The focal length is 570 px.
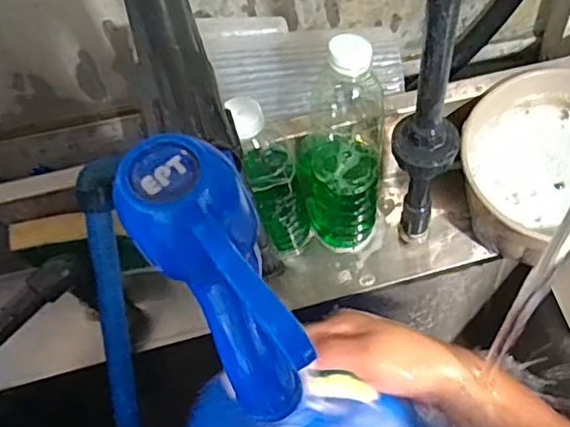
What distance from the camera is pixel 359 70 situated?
0.43m

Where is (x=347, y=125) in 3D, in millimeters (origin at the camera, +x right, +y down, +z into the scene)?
(60, -77, 528)

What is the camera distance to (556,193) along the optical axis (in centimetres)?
49.4

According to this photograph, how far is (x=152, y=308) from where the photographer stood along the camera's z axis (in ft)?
1.98

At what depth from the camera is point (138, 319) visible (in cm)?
59.1

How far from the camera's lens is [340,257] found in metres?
0.57

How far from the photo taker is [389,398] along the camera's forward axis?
1.203ft

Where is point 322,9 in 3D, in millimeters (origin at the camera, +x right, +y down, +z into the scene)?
(43, -197, 597)

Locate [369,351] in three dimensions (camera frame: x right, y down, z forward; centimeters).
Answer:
(5.5, 9.1, 36.2)

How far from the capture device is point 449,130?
44.0cm

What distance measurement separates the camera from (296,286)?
1.994 feet

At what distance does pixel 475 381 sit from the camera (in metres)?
0.35

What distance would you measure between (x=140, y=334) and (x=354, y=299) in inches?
8.30

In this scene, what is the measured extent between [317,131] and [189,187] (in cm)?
40.6
